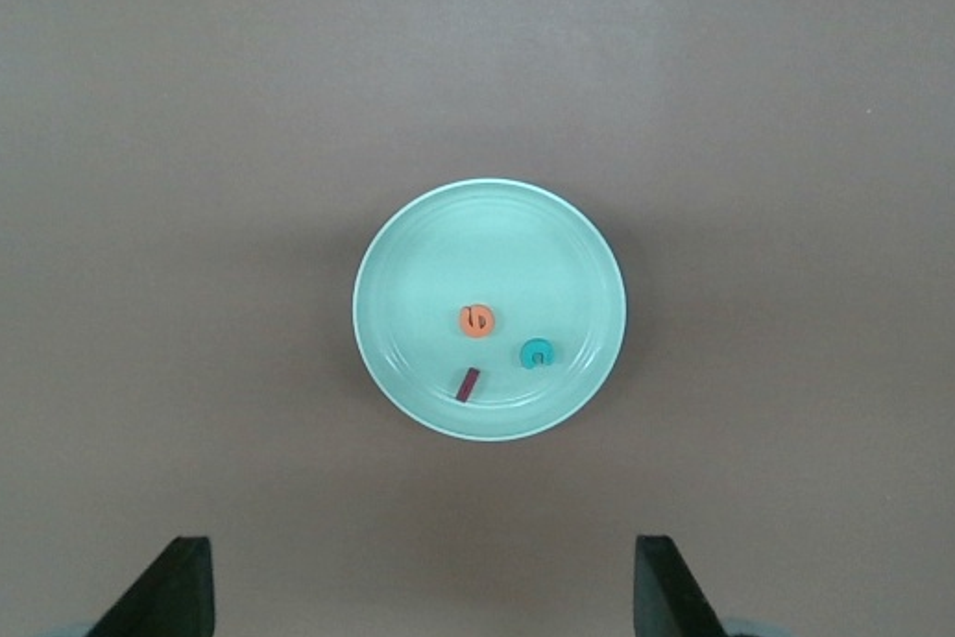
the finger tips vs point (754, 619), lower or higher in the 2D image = Higher
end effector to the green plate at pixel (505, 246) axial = 36.9 centimeters
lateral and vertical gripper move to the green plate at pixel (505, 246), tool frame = Right by 3.5 centimeters and up by 5.6 centimeters
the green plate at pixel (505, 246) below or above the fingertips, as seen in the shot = Above
